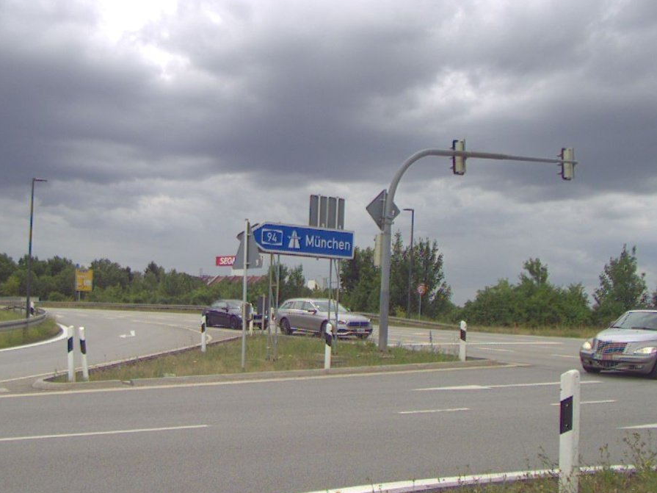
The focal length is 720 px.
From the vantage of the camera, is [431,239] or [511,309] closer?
[511,309]

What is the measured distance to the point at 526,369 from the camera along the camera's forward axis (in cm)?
1652

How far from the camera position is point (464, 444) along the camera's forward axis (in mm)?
8003

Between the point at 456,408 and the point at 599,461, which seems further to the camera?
the point at 456,408

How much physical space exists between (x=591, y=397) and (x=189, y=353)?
1019 cm

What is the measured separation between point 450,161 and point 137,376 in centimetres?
1387

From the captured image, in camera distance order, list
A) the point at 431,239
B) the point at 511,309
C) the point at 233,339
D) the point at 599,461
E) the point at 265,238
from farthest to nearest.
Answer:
the point at 431,239 → the point at 511,309 → the point at 233,339 → the point at 265,238 → the point at 599,461

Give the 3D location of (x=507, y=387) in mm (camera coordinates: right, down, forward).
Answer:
(3098, 2422, 13451)

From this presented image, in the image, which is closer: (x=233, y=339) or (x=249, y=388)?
(x=249, y=388)

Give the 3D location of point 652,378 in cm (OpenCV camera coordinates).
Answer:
(637, 258, 1585)

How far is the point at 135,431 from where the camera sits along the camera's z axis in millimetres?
7833

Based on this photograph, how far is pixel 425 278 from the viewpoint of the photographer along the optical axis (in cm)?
5272

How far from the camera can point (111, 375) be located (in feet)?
41.4

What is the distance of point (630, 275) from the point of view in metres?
47.4

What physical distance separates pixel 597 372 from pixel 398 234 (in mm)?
37532

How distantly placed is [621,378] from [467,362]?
3330mm

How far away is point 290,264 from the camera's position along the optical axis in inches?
2682

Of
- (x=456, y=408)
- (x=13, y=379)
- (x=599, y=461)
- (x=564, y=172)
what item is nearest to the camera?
(x=599, y=461)

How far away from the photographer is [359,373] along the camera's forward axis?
1500cm

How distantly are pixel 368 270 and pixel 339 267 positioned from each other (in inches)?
91.1

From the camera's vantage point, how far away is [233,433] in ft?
26.2

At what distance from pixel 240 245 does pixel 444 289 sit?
3785cm

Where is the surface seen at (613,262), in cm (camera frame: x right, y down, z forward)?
(1673, 107, 4764)
